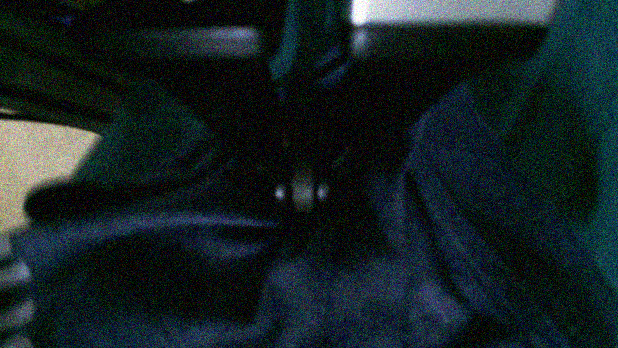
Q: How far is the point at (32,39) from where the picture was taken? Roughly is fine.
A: 15 centimetres
